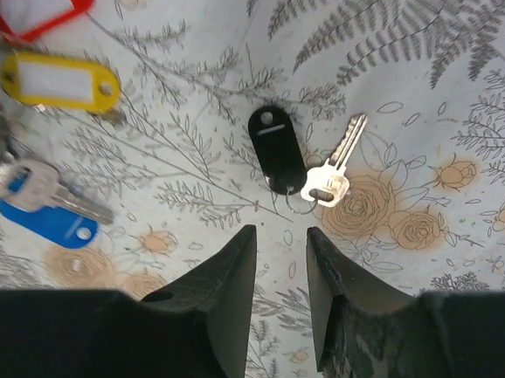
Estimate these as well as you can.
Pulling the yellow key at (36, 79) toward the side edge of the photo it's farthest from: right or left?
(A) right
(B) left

A

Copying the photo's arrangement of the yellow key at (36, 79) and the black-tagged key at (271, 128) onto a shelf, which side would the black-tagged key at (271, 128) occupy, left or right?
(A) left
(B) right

B

